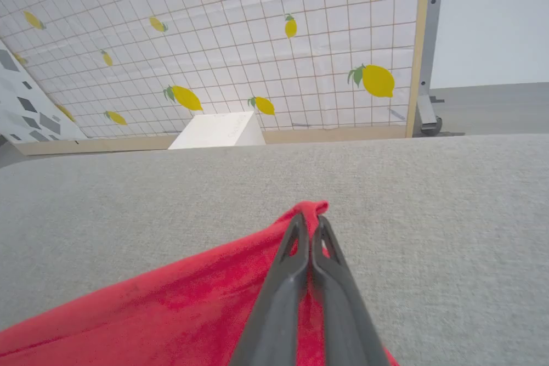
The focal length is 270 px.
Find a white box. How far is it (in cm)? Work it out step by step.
Position in the image: (230, 129)
Opposite edges: (182, 131), (259, 127)
Apparent size = √((259 − 182)² + (131 − 127)²) = 77 px
Physical size ≈ 24.7 cm
Depth = focal length × physical size ÷ apparent size = 270 × 24.7 ÷ 77 = 86.6 cm
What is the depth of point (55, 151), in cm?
125.3
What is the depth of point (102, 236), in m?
0.261
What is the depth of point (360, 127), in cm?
81.5
